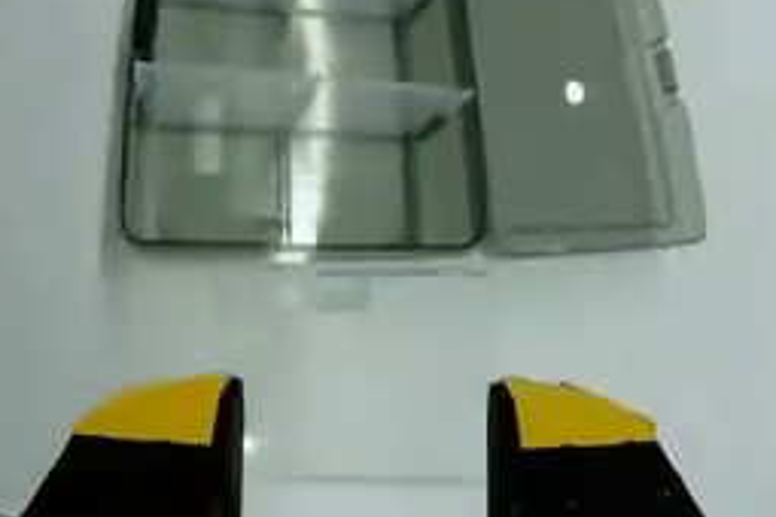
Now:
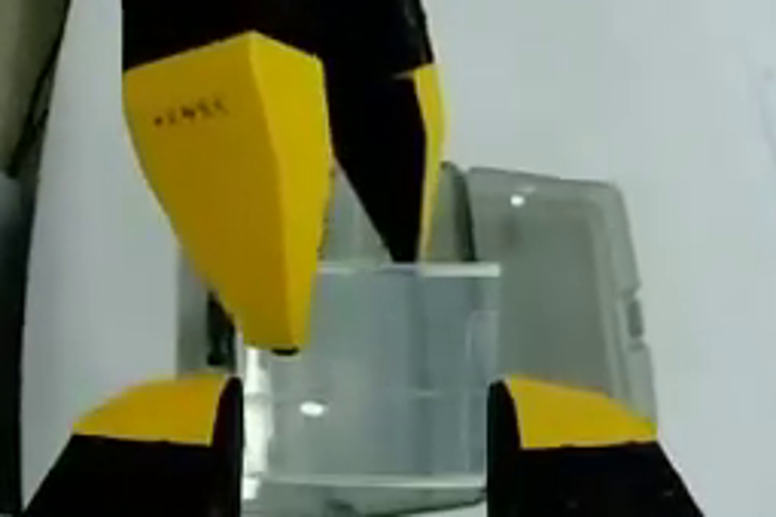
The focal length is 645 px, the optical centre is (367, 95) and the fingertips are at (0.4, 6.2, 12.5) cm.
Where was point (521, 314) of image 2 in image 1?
[525, 44]
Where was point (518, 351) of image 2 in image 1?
[524, 81]
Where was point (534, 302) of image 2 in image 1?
[539, 33]
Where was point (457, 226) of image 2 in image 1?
out of view
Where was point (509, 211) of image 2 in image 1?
out of view
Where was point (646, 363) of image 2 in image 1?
[684, 125]
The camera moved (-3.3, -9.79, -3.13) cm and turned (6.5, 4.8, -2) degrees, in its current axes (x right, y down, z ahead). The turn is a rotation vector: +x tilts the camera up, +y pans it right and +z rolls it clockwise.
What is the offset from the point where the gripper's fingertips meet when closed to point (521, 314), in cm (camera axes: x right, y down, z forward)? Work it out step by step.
In image 1: (525, 44)
Lens distortion: too large to triangulate
Depth by eye ≈ 30.0 cm
Right of the camera ≈ 7.6 cm
Down from the camera ≈ 10.9 cm
From the fingertips = (right, down, depth) − fingertips = (7.6, 10.9, 30.0) − (0.4, 6.2, 12.5) = (7.2, 4.7, 17.5) cm
Is that point where the fingertips would close? no
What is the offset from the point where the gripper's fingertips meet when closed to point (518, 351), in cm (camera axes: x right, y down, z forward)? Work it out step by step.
In image 1: (524, 81)
Lens distortion: too large to triangulate
Depth by eye ≈ 29.0 cm
Right of the camera ≈ 7.3 cm
Down from the camera ≈ 12.4 cm
From the fingertips = (right, down, depth) − fingertips = (7.3, 12.4, 29.0) − (0.4, 6.2, 12.5) = (6.9, 6.2, 16.5) cm
Is that point where the fingertips would close? no
